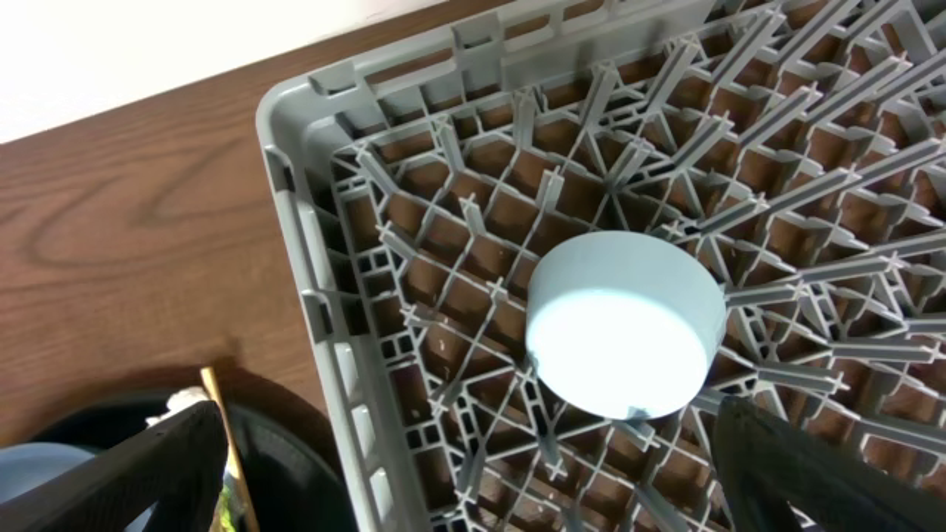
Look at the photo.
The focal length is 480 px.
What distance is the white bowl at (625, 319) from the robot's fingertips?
Roughly 17.4 centimeters.
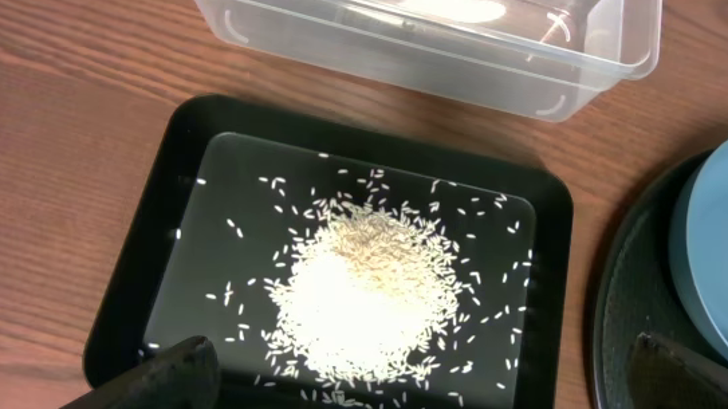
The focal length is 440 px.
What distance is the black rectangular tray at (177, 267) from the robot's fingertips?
Roughly 25.2 centimeters.
